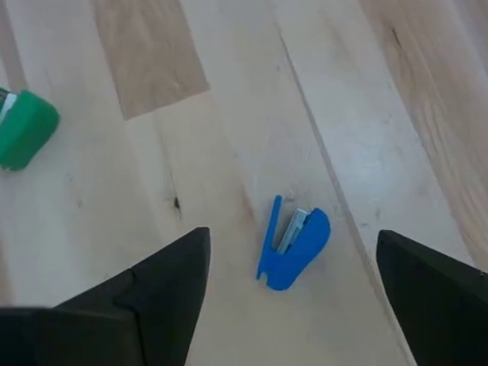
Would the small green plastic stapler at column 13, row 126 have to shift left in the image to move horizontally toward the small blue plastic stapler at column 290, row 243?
No.
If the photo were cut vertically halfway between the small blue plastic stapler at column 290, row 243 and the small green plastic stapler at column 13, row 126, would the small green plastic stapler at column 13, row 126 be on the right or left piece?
Left.
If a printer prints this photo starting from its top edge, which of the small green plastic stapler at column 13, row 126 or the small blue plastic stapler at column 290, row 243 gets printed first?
The small green plastic stapler.
